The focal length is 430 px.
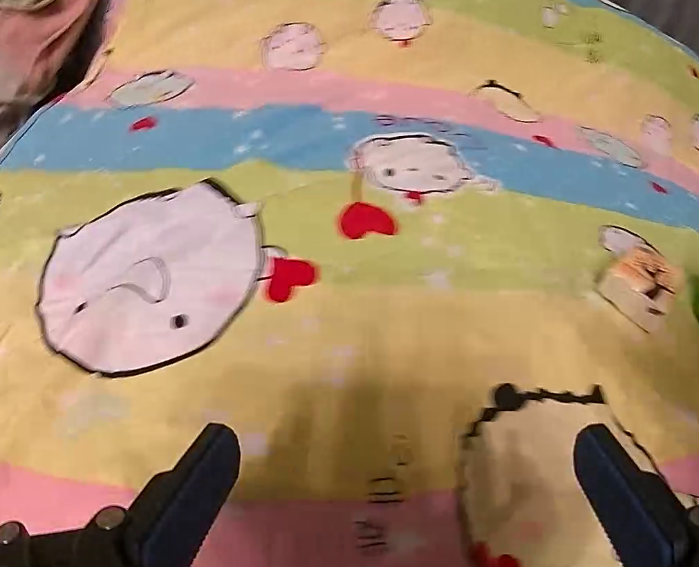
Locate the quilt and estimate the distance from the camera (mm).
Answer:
[339,190], 305 mm

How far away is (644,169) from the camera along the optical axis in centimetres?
44.0

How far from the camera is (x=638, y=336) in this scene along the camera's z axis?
23.5cm

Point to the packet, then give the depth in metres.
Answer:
(642, 284), 0.238 metres

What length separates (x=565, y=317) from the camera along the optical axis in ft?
0.785

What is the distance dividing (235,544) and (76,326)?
0.141 metres

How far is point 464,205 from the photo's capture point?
0.311 meters

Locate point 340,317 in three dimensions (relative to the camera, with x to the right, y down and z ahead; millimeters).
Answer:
(-5, 18, 225)

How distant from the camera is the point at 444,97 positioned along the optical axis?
46.9 cm

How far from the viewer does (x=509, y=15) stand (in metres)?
0.479

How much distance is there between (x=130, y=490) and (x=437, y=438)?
0.452ft

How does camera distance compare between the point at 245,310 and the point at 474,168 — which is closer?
the point at 245,310

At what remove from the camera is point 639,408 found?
194 mm

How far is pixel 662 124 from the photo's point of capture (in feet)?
1.722

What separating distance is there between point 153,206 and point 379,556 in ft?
0.816

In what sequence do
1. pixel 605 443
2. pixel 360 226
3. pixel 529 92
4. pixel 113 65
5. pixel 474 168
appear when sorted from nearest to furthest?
pixel 605 443 < pixel 360 226 < pixel 474 168 < pixel 113 65 < pixel 529 92

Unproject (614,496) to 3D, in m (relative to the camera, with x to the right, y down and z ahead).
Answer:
(0.059, 0.049, 0.074)

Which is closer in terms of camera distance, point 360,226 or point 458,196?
point 360,226

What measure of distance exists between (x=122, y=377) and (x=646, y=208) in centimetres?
47.8
